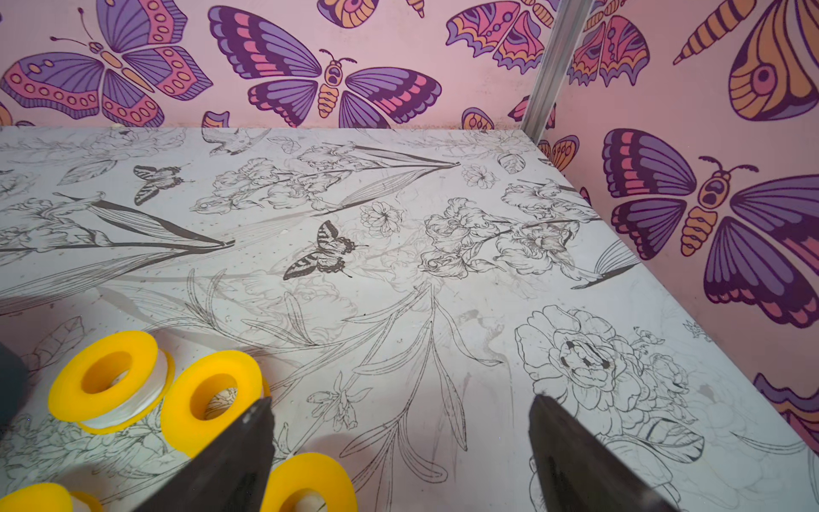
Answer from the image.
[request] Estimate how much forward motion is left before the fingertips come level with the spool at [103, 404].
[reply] about 5.6cm
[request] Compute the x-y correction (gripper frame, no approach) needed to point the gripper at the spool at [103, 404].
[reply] 18.7cm to the left; 7.2cm down
